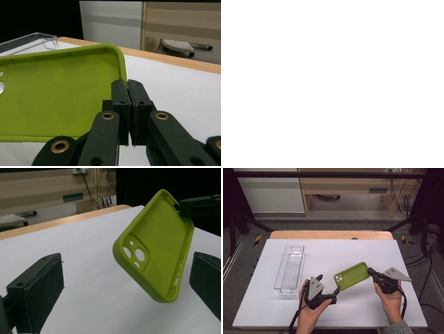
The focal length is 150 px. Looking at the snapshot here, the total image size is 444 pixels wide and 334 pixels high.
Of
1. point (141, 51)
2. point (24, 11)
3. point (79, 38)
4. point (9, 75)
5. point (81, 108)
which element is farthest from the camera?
point (79, 38)

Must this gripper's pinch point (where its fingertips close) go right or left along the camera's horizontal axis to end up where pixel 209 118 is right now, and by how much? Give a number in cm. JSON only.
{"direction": "right", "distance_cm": 14.7}

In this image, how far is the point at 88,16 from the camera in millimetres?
1682

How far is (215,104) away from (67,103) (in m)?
0.264

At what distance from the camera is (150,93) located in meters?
0.298

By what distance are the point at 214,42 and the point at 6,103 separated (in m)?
1.455

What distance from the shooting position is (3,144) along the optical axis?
227mm

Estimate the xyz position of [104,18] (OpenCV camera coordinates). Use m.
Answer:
(-0.061, -0.682, 1.583)

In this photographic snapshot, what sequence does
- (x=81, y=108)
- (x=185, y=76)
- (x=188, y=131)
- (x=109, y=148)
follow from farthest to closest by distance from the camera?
(x=185, y=76), (x=188, y=131), (x=81, y=108), (x=109, y=148)

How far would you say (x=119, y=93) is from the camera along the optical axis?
81mm

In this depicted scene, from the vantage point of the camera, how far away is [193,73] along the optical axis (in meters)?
0.343

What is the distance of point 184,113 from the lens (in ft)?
0.818

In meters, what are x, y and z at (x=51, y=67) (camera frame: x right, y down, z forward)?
(-0.048, -0.012, 0.122)

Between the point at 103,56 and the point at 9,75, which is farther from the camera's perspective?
the point at 9,75

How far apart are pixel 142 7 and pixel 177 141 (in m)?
1.476

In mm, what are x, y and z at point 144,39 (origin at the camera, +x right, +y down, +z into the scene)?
(343, -433, 1499)

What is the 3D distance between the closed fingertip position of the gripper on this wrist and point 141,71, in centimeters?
26.6

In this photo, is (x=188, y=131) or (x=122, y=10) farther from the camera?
(x=122, y=10)

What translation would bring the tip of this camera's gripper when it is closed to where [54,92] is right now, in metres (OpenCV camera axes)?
(-0.052, 0.001, 0.002)

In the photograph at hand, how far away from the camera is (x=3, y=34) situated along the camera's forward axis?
105.0 centimetres

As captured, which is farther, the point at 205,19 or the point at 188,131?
the point at 205,19

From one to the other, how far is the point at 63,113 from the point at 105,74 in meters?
0.040

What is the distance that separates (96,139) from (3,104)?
110 mm

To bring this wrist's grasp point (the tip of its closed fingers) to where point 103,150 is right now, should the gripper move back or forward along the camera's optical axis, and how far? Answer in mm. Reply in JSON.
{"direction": "back", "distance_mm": 64}

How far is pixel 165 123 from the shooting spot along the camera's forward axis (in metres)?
0.062

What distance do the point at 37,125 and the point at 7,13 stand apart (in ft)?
4.074

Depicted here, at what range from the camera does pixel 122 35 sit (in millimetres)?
1573
